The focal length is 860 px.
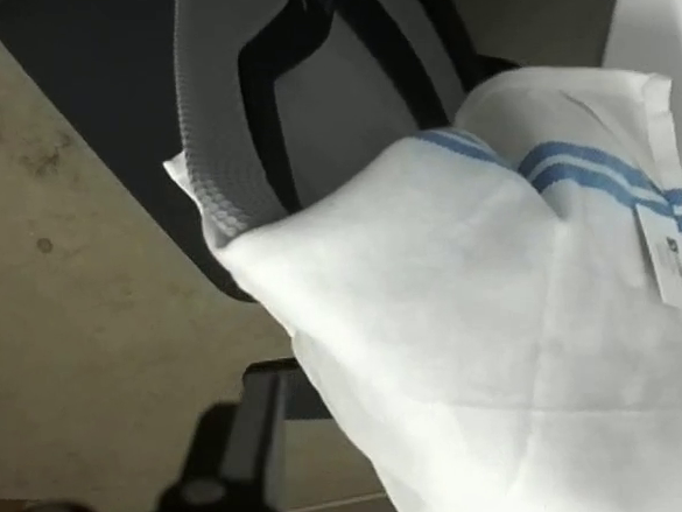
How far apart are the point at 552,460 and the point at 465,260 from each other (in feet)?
0.27

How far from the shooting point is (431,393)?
31.3cm

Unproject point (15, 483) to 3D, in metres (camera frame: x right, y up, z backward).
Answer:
(-0.902, -0.632, -2.354)

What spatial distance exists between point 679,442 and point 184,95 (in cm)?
26.8

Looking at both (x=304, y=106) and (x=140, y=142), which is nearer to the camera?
(x=304, y=106)

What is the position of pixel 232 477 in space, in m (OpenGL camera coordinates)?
(-0.015, -0.031, -0.120)

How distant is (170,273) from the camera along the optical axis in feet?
5.90

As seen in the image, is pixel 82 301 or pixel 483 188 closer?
pixel 483 188

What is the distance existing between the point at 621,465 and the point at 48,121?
4.850 feet

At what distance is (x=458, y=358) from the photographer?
0.32 m

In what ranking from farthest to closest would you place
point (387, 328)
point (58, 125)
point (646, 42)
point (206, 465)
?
point (58, 125) > point (646, 42) > point (387, 328) > point (206, 465)

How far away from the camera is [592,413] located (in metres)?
0.32

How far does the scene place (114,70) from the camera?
92.5 centimetres

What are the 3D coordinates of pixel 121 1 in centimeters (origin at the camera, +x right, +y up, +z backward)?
(-21.9, 25.4, -88.1)

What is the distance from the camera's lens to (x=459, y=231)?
0.33m

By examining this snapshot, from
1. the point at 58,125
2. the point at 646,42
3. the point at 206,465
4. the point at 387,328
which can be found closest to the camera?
the point at 206,465

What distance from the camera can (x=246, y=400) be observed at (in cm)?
14.4

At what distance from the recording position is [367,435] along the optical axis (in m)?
0.33

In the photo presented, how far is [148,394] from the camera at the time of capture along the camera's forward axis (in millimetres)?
2047

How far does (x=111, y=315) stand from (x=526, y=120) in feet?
5.26

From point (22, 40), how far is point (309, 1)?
45.0cm

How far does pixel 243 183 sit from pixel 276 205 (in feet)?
0.06

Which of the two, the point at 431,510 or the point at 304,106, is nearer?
the point at 431,510
